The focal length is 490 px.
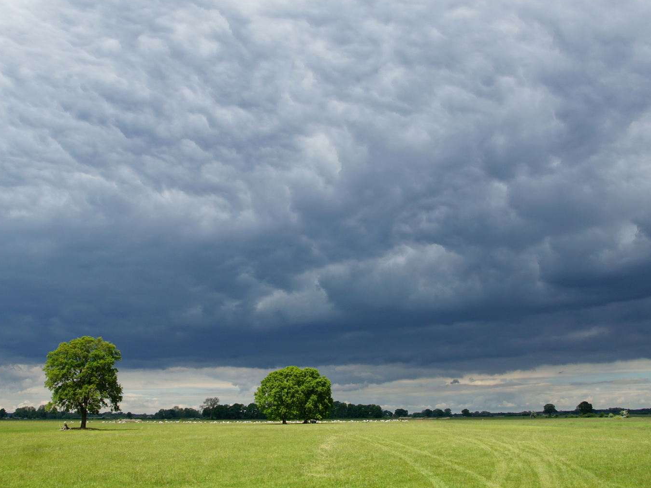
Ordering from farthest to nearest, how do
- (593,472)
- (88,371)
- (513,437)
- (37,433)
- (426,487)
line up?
(88,371) > (37,433) > (513,437) > (593,472) > (426,487)

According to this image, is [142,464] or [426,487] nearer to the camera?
[426,487]

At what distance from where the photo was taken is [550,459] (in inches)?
1179

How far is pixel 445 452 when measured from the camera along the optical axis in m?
33.2

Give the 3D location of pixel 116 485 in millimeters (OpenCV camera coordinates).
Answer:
(-8830, 10229, 20022)

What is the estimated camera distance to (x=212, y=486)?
20.0 meters

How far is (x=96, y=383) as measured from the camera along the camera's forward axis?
72.3m

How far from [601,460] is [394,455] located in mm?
12218

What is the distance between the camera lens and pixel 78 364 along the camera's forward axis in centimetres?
7272

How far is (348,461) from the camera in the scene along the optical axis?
93.9 feet

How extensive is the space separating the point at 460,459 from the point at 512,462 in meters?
2.93

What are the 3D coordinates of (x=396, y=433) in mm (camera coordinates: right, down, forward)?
(8638, 23592, 60302)

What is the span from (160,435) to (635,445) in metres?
48.1

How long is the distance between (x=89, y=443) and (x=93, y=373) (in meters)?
35.4

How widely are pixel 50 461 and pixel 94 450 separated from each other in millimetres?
7685

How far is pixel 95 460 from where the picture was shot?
94.1 feet

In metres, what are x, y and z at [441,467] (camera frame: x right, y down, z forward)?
(6.04, 11.84, 25.73)

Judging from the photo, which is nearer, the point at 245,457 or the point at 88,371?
the point at 245,457

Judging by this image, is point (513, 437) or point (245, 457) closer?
point (245, 457)

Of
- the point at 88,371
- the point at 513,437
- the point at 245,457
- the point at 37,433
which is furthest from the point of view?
the point at 88,371

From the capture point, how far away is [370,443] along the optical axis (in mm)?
43236

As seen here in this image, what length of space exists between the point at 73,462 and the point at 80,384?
51060mm

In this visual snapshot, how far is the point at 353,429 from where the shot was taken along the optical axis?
247ft
